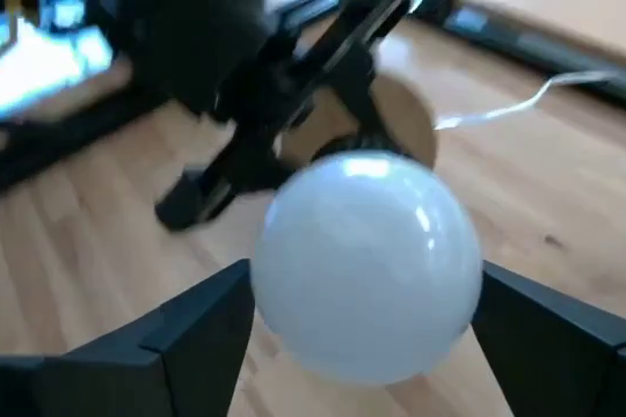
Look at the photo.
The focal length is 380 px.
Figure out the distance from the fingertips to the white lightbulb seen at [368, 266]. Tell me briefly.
roughly 1.0 inches
